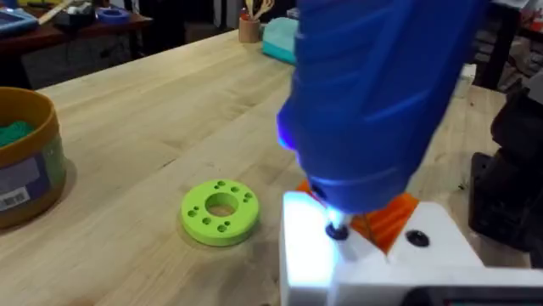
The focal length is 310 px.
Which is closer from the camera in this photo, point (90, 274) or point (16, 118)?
point (90, 274)

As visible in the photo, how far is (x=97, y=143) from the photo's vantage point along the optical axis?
447mm

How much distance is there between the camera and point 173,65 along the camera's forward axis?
0.693m

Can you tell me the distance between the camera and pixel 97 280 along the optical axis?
11.32 inches

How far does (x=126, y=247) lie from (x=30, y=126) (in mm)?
202

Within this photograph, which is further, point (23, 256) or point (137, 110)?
point (137, 110)

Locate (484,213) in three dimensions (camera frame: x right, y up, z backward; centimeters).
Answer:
(28.0, -7.5, -40.2)

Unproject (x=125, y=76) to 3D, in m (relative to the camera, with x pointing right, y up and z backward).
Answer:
(-0.290, 0.161, -0.623)

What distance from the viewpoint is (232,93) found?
620 millimetres

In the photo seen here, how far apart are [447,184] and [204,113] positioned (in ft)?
1.340

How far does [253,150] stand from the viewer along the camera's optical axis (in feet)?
1.556

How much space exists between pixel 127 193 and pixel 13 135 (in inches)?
5.46

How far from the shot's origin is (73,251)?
0.307 metres

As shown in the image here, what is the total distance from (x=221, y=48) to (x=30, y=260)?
0.650 metres

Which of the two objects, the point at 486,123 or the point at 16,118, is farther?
the point at 486,123

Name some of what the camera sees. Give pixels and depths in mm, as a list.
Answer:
- bucket (30,166): 304 mm

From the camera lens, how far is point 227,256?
32.3cm

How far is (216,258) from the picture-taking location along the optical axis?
0.320 meters
